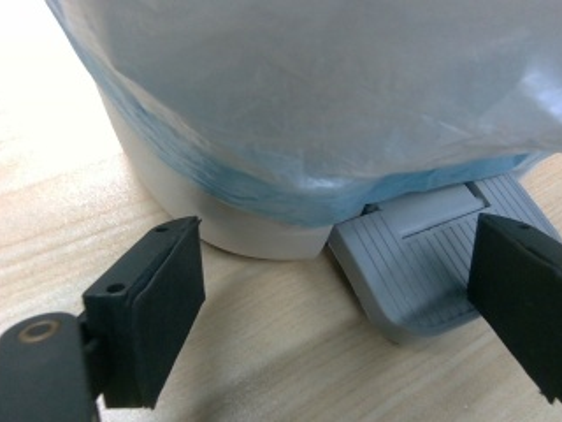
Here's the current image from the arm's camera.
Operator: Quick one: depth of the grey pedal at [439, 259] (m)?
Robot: Its depth is about 0.096 metres.
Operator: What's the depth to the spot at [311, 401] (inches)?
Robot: That's 4.0 inches.
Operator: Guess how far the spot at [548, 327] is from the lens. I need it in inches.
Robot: Approximately 2.6 inches.
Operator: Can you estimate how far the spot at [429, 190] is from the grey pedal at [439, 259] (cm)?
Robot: About 2.0 centimetres.
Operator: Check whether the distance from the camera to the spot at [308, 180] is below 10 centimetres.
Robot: yes
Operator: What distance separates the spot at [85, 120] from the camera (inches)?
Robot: 6.0 inches from the camera.
